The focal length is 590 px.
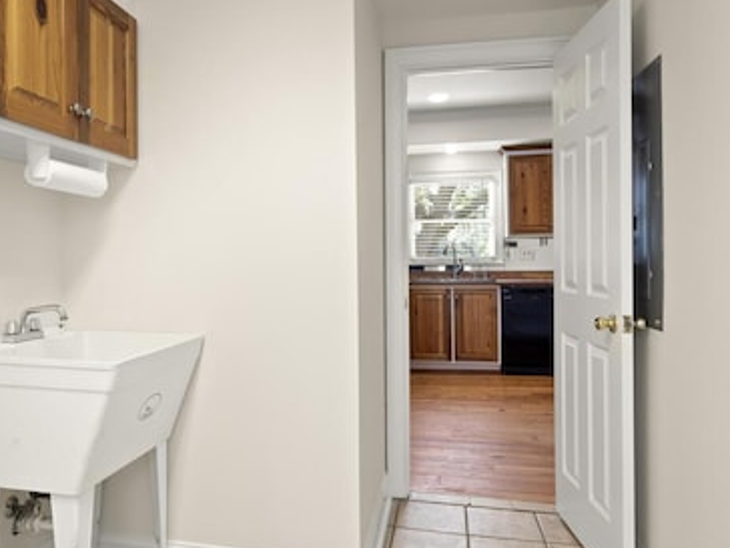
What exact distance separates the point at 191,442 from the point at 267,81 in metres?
1.31

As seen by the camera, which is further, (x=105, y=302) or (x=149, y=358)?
(x=105, y=302)

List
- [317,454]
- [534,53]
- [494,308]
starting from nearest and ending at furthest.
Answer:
[317,454] < [534,53] < [494,308]

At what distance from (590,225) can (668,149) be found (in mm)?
474

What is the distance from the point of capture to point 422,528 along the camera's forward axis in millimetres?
2624

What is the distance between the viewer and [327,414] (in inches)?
79.8

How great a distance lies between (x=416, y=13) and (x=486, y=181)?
4.15 meters

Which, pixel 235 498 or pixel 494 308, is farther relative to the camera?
pixel 494 308

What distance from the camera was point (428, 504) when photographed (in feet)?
9.46

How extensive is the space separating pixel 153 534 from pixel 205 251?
3.50 ft

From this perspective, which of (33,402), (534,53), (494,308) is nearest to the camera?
(33,402)

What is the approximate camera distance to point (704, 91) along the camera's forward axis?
5.68 feet

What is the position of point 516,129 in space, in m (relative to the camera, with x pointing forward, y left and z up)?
(5.95, -1.44, 1.39)

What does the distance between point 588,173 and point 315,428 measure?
144 cm

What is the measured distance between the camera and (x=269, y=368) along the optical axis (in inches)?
80.8

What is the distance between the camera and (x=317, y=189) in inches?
79.8

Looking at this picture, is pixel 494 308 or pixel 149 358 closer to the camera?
pixel 149 358

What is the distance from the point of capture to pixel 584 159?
247 centimetres

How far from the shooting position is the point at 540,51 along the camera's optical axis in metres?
2.91

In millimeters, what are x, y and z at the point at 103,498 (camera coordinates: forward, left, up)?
(2140, 993, -851)

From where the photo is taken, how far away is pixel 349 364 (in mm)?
2023

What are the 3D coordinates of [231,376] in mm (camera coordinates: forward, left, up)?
(2069, 479, -366)

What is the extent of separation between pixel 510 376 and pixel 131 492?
4.57 metres
